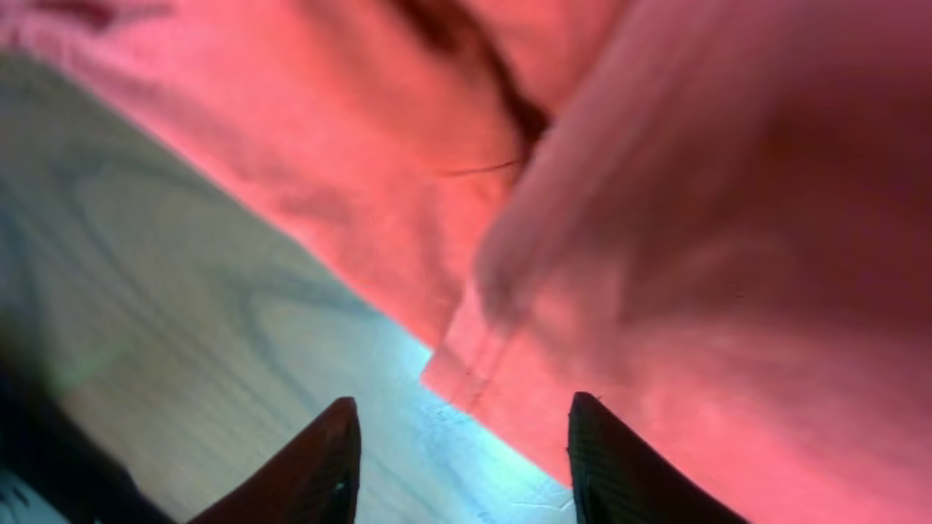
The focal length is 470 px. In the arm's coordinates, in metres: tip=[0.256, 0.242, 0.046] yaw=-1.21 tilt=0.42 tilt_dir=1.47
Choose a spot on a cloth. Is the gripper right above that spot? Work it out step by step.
Cloth: pixel (690, 281)
Where the gripper would land: (530, 331)
Offset right in the picture: about 0.042 m
Offset up in the picture: about 0.021 m
Picture right, in the arm's axes = (cos(yaw), sin(yaw)) = (cos(-1.21), sin(-1.21)) = (0.353, -0.936)
Picture up, in the arm's axes = (-sin(yaw), cos(yaw)) = (0.936, 0.353)
Move = offset right * picture right + offset up * picture up = 0.042 * (0.353, -0.936) + 0.021 * (0.936, 0.353) = (0.034, -0.032) m
New position = tip + move = (0.256, 0.242) + (0.034, -0.032) = (0.290, 0.210) m
Distance to move = sqrt(0.034^2 + (-0.032)^2) = 0.047 m
Lined up (within 0.02 m)? 0.047 >= 0.02, so no
